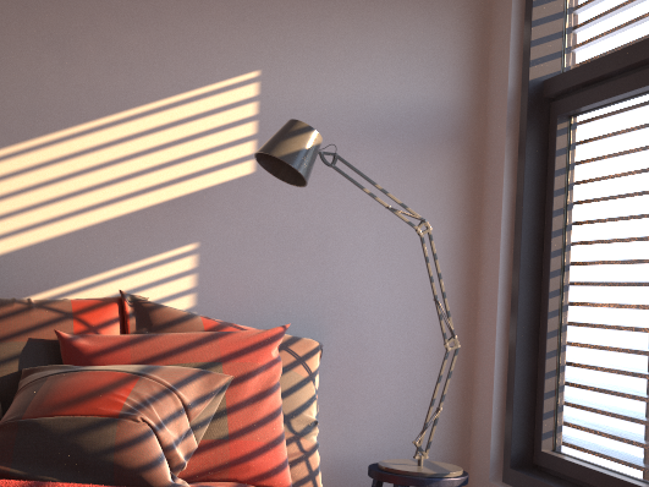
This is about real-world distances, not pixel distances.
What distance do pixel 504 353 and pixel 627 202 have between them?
0.77 meters

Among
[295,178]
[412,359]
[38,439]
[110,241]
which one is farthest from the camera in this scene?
[412,359]

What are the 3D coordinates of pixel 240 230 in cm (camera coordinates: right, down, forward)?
(-31, -5, 396)

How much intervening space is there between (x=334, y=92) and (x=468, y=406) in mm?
1285

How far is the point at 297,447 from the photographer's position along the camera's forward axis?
3469 mm

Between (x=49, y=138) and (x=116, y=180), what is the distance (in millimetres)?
280

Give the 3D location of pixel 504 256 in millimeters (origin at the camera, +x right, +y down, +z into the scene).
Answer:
(643, 48, 3999)

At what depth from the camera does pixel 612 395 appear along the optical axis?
3514mm

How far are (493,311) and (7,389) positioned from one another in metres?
1.77

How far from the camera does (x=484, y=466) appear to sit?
401cm

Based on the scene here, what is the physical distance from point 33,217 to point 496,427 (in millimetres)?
1828

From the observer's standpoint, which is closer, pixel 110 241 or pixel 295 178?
pixel 295 178

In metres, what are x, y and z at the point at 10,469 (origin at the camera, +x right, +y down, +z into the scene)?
(-0.81, 0.59, 2.73)

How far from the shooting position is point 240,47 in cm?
398

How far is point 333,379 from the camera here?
403 cm

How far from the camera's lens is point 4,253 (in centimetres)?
375

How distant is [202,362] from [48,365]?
1.66ft

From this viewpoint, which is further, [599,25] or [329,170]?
[329,170]

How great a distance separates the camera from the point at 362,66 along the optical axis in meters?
4.09

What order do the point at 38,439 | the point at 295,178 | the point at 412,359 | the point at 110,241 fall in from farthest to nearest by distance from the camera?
the point at 412,359
the point at 110,241
the point at 295,178
the point at 38,439

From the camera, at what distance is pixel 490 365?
4.01 meters

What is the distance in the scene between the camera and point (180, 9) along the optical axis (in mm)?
3930

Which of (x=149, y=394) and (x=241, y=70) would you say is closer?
(x=149, y=394)
